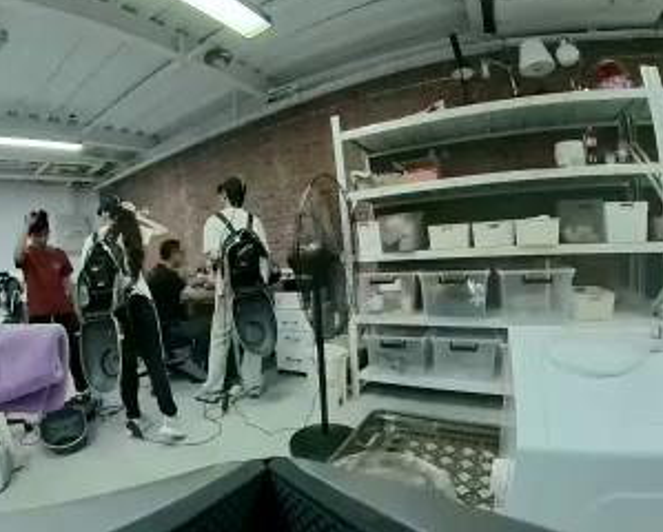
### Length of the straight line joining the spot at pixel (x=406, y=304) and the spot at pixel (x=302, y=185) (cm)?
Around 157.2 cm

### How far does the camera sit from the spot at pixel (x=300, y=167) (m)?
Around 3.117 m

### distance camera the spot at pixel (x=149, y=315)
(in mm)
Around 1870 mm

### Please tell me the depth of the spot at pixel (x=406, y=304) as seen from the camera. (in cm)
Around 219.1 cm

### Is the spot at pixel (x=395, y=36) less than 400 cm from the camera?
Yes

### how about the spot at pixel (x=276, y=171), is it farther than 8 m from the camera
No

